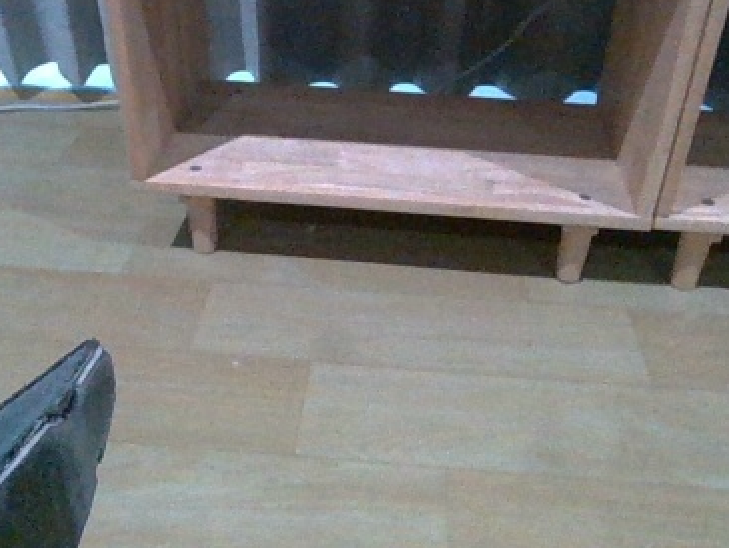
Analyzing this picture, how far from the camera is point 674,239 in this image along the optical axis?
1.043 meters

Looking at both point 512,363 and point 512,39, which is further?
point 512,39

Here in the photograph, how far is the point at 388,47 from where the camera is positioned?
3.737 feet

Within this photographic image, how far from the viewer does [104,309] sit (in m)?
0.903

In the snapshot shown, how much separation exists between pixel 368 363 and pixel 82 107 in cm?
71.5

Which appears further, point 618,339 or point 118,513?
point 618,339

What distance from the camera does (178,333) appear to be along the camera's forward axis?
2.875ft

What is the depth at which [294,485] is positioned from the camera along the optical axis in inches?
28.88

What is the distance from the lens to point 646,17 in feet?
2.918

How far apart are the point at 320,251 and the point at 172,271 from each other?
0.181m

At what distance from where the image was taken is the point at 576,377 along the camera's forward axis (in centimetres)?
85.1

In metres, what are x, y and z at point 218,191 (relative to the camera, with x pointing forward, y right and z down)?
(0.916, -0.168, -0.096)

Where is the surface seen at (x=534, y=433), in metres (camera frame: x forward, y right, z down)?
(0.792, 0.165, 0.154)

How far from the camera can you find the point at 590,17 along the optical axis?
1099 millimetres

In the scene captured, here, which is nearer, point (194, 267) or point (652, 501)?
point (652, 501)

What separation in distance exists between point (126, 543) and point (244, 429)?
0.150 meters

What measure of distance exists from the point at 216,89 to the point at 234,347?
0.426 metres

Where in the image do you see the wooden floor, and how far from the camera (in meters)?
(378, 519), 0.710 meters
